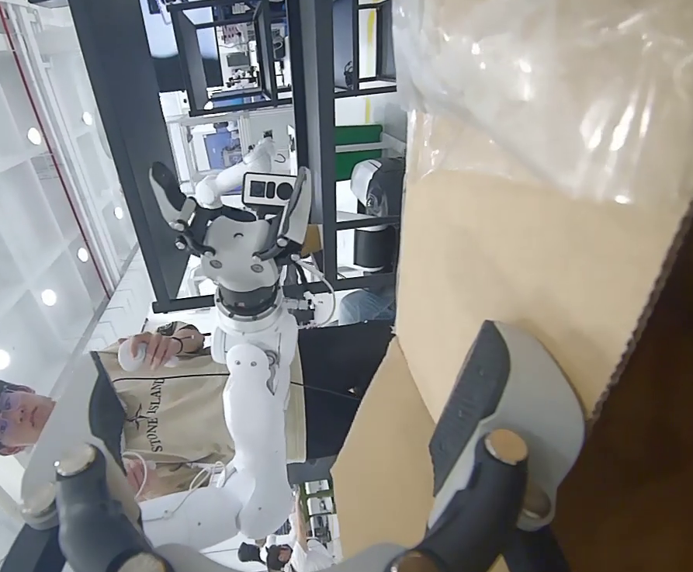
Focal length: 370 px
### Is it the case that the spot at (322, 376) lies farther from the camera than the spot at (564, 150)? Reply YES or NO.
YES.

### How long would a straight line from the spot at (182, 387) to the spot at (75, 402) be in m?
Approx. 0.842 meters.

### Please determine how far apart the spot at (322, 376) and the spot at (352, 536) are. Measure in m.
Approx. 0.643 meters.

### What depth does the camera see the spot at (352, 536) at in m?
Approx. 0.210 meters.

### What distance separates the spot at (124, 134) from the camera in m?
Approx. 0.554 meters.

### Find the distance between the spot at (124, 134) and the spot at (179, 395). Measure in m.
Approx. 0.569 meters.

### Does the spot at (179, 395) sit beyond the 1 meter mark from the camera? Reply YES or NO.
NO.

